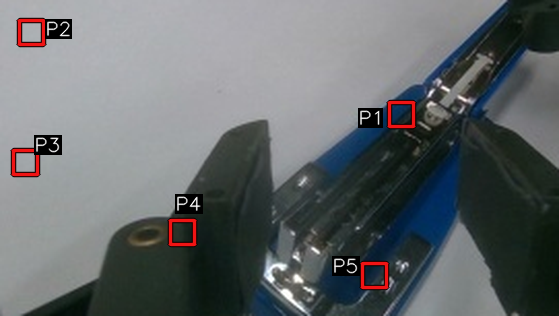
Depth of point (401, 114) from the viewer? I'd say 0.170 m.
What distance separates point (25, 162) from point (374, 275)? ~0.132 m
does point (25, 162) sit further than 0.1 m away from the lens yes
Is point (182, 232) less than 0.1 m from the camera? yes
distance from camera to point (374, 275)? I'd estimate 0.136 m.
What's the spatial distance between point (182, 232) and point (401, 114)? roughly 0.119 m
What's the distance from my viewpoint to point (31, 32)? 0.225 m, roughly.
